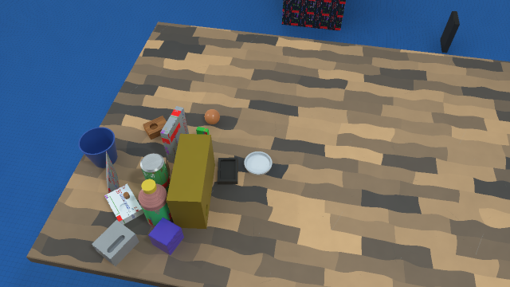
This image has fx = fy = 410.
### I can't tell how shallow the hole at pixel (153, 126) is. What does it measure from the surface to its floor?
10 mm

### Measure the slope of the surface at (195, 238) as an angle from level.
0°

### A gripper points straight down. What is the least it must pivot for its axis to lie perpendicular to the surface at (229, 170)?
0°

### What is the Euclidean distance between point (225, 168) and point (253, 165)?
75 mm

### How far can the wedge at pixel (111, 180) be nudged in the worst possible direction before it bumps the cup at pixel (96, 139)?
21 mm

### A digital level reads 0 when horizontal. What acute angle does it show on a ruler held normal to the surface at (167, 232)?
90°

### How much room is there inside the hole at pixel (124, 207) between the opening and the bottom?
5 mm

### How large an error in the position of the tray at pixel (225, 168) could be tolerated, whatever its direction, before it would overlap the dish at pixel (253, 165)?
16 mm

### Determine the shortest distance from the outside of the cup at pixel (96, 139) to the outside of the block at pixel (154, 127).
91 mm

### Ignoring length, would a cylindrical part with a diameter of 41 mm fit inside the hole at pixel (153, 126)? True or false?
false

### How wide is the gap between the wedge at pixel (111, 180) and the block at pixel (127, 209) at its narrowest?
8 mm

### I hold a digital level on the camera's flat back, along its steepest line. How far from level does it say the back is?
38°

